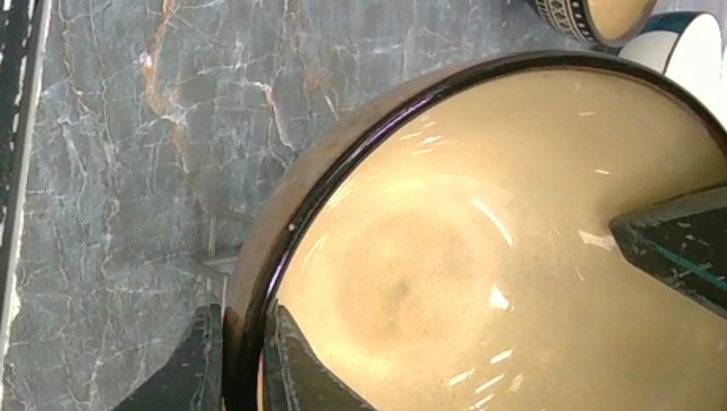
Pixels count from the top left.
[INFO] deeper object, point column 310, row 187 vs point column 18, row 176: Point column 18, row 176.
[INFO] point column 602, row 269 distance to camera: 198 millimeters.
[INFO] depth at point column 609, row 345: 199 millimeters.
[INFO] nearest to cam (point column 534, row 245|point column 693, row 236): Point column 693, row 236.
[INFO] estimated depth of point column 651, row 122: 163 millimeters.
